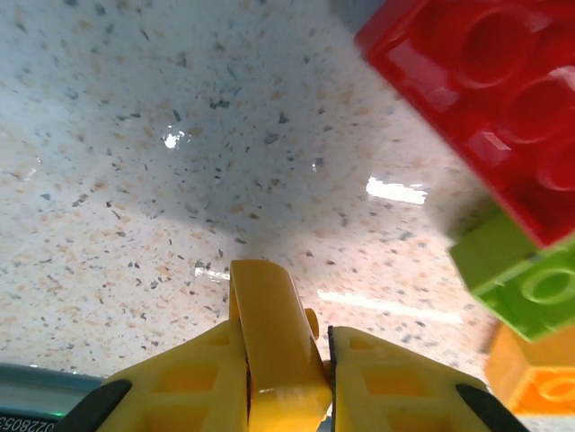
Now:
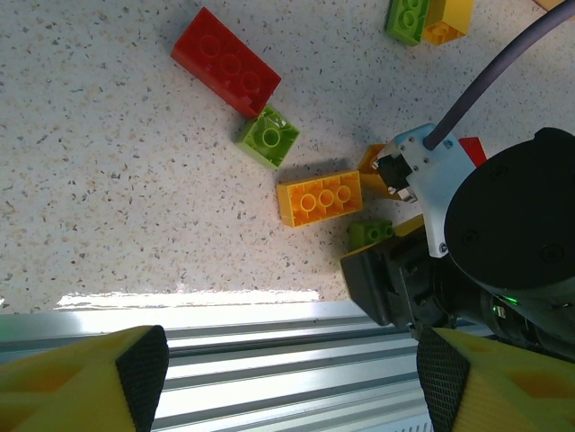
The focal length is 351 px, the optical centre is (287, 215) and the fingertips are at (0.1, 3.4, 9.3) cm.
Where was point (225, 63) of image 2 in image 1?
[519, 105]
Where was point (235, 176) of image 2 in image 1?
[425, 290]
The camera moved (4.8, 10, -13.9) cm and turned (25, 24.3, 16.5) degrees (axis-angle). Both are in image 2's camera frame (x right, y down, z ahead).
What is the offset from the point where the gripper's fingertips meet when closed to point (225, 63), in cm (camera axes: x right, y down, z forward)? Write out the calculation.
Match in image 1: (519, 105)
Lens distortion: small
Corrected for the turn = (519, 105) rotated by (-25, -24.3, -16.5) degrees = (325, 236)
Shift in y = 236 - 63 = 173 px
Pixels from centre = 236 - 215 = 21 px
Depth = (focal length * move down - pixels from centre * move ahead) / shift = (351 * 10 - 21 * (-13.9)) / 173 = (3510 - (-291.9)) / 173 = 3801.9 / 173 = 22.0 cm
Right of the camera = (x - centre x) * depth / focal length = (225 - 287) * 22.0 / 351 = -3.9 cm
Down from the camera = (y - centre y) * depth / focal length = (63 - 215) * 22.0 / 351 = -9.5 cm
From the fingertips = (right, down, depth) - fingertips = (-3.9, -9.5, 22.0) - (0.1, 3.4, 9.3) = (-4.0, -12.9, 12.7) cm
Between the fingers? no
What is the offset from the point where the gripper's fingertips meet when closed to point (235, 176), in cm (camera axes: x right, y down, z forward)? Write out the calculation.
Match in image 1: (425, 290)
Lens distortion: small
Corrected for the turn = (425, 290) rotated by (-25, -24.3, -16.5) degrees = (320, 434)
Shift in y = 434 - 176 = 258 px
Pixels from centre = 434 - 215 = 219 px
Depth = (focal length * move down - pixels from centre * move ahead) / shift = (351 * 10 - 219 * (-13.9)) / 258 = (3510 - (-3044.1)) / 258 = 6554.1 / 258 = 25.4 cm
Right of the camera = (x - centre x) * depth / focal length = (235 - 287) * 25.4 / 351 = -3.8 cm
Down from the camera = (y - centre y) * depth / focal length = (176 - 215) * 25.4 / 351 = -2.8 cm
From the fingertips = (right, down, depth) - fingertips = (-3.8, -2.8, 25.4) - (0.1, 3.4, 9.3) = (-3.9, -6.2, 16.1) cm
Between the fingers? no
